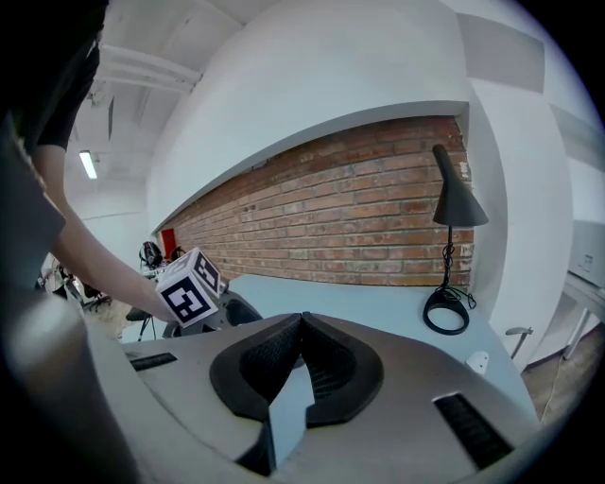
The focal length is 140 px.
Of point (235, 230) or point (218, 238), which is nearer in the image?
point (235, 230)

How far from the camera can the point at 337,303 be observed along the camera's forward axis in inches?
19.69

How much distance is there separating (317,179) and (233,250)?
0.774 metres

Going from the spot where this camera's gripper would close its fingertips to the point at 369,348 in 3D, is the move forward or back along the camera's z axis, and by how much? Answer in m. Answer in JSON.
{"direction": "back", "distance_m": 0.050}

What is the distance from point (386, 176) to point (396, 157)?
86 millimetres

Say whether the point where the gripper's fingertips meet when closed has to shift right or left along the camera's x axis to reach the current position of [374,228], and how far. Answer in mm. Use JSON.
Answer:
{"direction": "right", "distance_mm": 293}

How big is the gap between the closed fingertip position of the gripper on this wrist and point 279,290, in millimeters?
605

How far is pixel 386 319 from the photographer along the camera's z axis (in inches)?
14.32

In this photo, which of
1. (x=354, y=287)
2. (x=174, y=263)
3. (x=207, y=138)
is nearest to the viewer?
(x=174, y=263)

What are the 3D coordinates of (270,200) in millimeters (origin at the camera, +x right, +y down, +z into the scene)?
(-175, -238, 749)

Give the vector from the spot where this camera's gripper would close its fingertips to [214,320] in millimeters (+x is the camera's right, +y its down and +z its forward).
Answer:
(-119, 55, 64)

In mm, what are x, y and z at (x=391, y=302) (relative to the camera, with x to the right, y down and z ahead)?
(314, 203, 439)

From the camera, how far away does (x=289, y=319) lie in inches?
3.85

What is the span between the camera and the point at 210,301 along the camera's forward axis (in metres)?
0.152

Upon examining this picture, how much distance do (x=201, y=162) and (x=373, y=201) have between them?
1.127 metres

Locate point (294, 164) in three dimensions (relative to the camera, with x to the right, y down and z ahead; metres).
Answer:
(-0.042, -0.392, 0.640)

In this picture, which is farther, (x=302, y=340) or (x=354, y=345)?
(x=302, y=340)

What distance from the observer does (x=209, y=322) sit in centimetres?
16.4

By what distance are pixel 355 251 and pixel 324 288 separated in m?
0.218

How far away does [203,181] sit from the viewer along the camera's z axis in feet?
2.734

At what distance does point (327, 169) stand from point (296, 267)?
50.0 centimetres

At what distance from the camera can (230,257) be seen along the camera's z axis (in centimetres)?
104.4

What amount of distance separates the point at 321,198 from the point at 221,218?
2.677ft

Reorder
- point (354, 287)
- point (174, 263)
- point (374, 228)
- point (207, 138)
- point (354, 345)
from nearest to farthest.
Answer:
1. point (354, 345)
2. point (174, 263)
3. point (374, 228)
4. point (354, 287)
5. point (207, 138)

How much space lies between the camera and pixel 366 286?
58.1 cm

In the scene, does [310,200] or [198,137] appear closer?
[310,200]

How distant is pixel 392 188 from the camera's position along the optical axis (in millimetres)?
470
